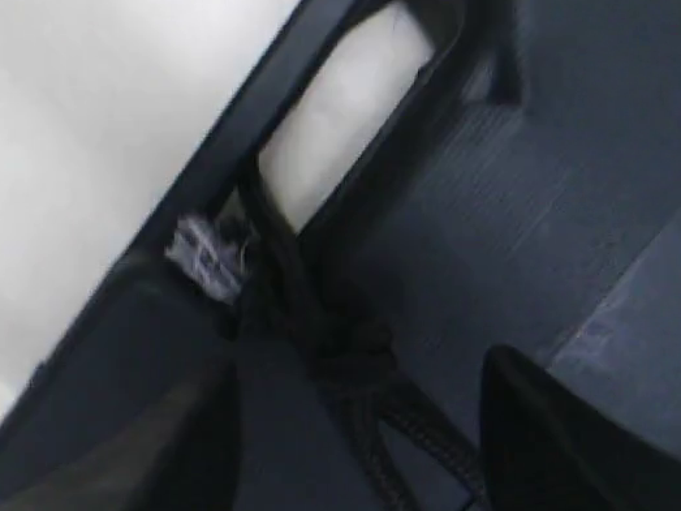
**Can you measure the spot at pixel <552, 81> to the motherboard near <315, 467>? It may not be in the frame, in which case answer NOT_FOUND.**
NOT_FOUND

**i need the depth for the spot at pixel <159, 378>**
approx. 16.1 centimetres

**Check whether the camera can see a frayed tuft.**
yes

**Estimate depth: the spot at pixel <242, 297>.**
approx. 16.0 centimetres

